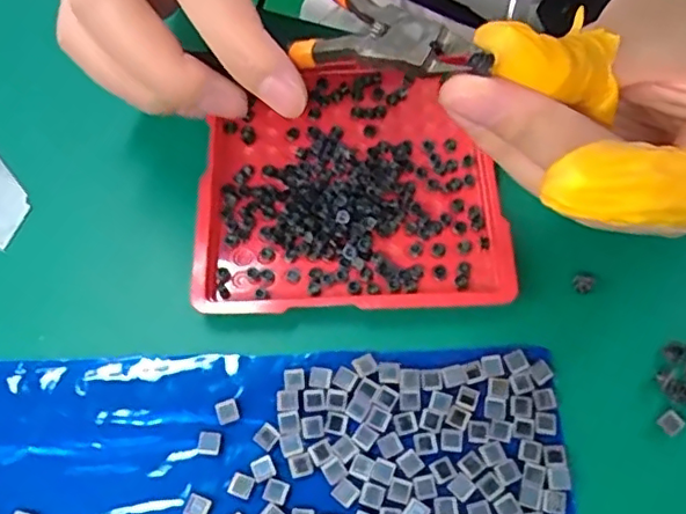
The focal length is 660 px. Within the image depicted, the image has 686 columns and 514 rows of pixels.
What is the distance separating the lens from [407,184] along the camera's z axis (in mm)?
228

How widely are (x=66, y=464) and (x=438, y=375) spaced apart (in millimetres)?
111

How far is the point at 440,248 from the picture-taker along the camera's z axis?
21.9 centimetres

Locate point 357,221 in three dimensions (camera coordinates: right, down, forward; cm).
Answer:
(0.5, -1.2, 21.8)

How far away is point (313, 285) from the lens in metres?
0.213

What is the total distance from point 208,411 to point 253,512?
0.103 ft

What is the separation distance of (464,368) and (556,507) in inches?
1.78

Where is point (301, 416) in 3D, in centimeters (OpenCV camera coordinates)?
(-1.2, 4.7, 19.4)

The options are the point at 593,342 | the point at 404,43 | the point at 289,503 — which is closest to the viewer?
the point at 404,43

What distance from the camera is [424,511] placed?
183 millimetres

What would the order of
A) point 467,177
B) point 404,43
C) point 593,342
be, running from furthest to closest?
point 467,177 → point 593,342 → point 404,43

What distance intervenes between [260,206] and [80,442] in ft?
0.301

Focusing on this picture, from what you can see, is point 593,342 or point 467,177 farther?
point 467,177

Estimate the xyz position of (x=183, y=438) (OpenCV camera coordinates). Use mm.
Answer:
(-46, 53, 192)

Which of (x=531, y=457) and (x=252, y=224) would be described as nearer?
(x=531, y=457)

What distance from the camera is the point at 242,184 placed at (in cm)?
22.9

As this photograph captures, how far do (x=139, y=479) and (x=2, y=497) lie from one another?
0.039 metres

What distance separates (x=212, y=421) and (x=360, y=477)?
4.6 centimetres

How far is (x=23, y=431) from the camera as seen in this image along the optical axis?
196 millimetres

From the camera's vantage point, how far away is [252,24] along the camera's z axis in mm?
168

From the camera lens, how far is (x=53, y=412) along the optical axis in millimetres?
198

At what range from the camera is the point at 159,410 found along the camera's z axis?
0.197 metres

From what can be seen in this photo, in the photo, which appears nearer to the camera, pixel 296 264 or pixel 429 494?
pixel 429 494
